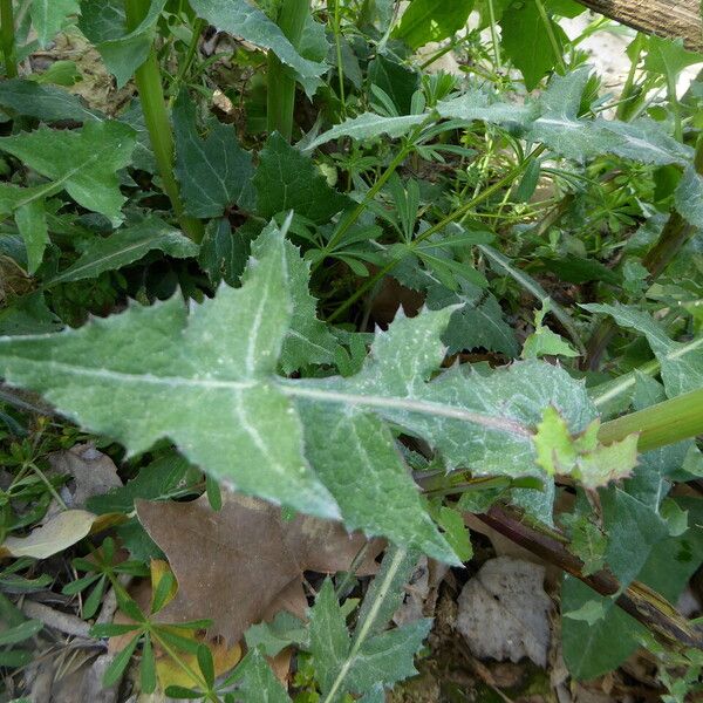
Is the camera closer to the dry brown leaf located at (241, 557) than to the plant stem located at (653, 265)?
Yes
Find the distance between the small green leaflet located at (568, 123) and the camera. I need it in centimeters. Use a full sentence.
From the viewpoint of this photo, the small green leaflet located at (568, 123) is 41.3 centimeters away.
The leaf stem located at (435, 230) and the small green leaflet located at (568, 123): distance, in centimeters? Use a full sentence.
distance from the leaf stem located at (435, 230) to the small green leaflet located at (568, 123) is roughly 7.3 centimeters
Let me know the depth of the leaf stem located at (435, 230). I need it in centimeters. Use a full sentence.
Relative to the camera, the leaf stem located at (435, 230) sits at a depth of 45.1 centimeters.
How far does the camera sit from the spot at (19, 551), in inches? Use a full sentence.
From where the picture was taken, the spot at (19, 551) is about 16.0 inches away.
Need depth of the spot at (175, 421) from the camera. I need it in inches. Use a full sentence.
The spot at (175, 421) has a depth from the camera of 11.5 inches.
